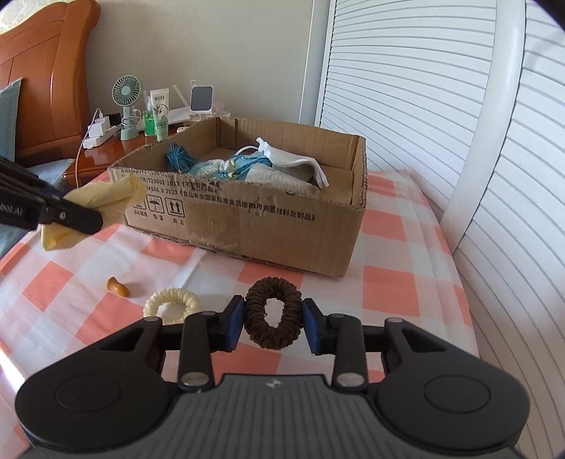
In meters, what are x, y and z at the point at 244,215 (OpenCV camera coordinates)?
(-0.024, -0.022, 0.217)

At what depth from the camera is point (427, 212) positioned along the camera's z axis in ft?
1.155

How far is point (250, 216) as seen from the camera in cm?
21.6

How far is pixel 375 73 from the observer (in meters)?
0.522

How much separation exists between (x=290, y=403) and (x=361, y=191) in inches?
7.79

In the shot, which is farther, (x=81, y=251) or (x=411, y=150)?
(x=411, y=150)

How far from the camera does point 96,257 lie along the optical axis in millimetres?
238

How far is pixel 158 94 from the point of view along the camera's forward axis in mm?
594

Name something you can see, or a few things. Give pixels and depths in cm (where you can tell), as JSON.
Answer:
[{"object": "carved wooden headboard", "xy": [42, 81]}, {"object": "small desk fan", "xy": [126, 106], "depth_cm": 65.6}, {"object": "charger", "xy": [101, 129], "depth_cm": 64.3}]

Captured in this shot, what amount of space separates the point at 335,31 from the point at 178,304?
0.955 metres

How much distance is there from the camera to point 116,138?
712mm

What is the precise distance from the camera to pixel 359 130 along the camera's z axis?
65.1cm

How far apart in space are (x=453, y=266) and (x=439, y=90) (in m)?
0.313

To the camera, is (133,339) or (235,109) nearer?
(133,339)

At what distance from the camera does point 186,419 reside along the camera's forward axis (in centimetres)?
4.3

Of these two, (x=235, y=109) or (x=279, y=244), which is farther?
(x=235, y=109)

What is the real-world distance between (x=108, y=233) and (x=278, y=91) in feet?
2.859

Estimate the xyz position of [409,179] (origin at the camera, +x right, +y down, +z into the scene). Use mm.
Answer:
(257, -117, 440)
